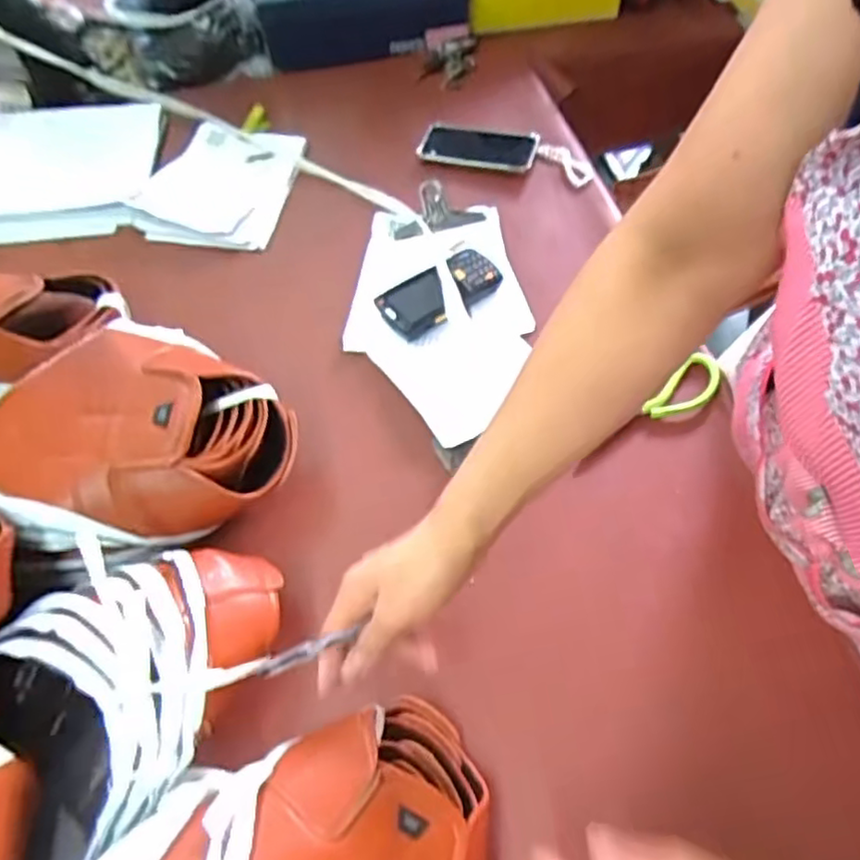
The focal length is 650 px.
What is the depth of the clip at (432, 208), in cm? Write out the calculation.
Opposite edges: (390, 233), (483, 213)
Actual size ≈ 11.9 cm
Size in pixels = sqrt((483 - 390)^2 + (233 - 213)^2) = 95 px
Depth = focal length * actual size / size in pixels = 650 * 11.9 / 95 = 81.4 cm
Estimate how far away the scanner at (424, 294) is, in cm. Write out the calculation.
Opposite edges: (386, 323), (491, 262)
Actual size ≈ 13.9 cm
Size in pixels = sqrt((491 - 386)^2 + (323 - 262)^2) = 121 px
Depth = focal length * actual size / size in pixels = 650 * 13.9 / 121 = 74.7 cm
